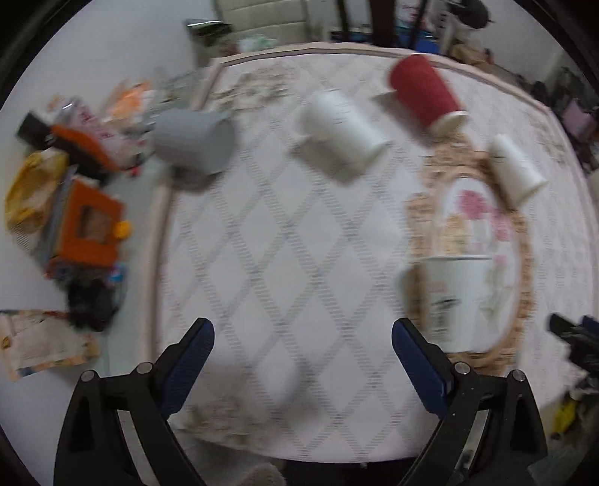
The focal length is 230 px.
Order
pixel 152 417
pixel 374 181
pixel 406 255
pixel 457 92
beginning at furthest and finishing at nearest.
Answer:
pixel 457 92 > pixel 374 181 > pixel 406 255 > pixel 152 417

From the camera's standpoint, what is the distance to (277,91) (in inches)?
12.80

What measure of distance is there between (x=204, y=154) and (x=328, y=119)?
0.145 metres

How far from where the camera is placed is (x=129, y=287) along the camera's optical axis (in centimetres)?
28.1

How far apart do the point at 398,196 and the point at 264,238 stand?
16.7 centimetres

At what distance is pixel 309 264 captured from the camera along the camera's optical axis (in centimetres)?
25.0

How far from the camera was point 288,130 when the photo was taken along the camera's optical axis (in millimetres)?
299

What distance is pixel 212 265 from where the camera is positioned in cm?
26.5

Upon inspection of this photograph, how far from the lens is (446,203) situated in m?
0.246

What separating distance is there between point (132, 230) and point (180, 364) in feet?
1.082

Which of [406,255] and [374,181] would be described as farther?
[374,181]

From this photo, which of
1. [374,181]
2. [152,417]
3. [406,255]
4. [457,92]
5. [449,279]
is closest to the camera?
[152,417]

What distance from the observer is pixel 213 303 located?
254 millimetres

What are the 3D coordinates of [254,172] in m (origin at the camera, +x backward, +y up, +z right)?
(-0.288, 0.093, -0.058)

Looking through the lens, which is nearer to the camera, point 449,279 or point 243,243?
point 449,279

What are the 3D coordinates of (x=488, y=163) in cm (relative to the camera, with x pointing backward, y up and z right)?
(-23.6, 12.0, 27.2)

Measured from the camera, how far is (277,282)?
9.84 inches

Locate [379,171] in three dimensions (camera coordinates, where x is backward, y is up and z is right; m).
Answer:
(-0.266, 0.090, 0.099)

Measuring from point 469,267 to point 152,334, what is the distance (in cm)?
38.2

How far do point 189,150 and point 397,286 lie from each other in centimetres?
28.4

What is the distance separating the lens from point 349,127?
22.1 centimetres

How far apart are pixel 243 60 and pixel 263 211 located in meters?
0.374

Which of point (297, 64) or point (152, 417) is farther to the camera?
point (297, 64)
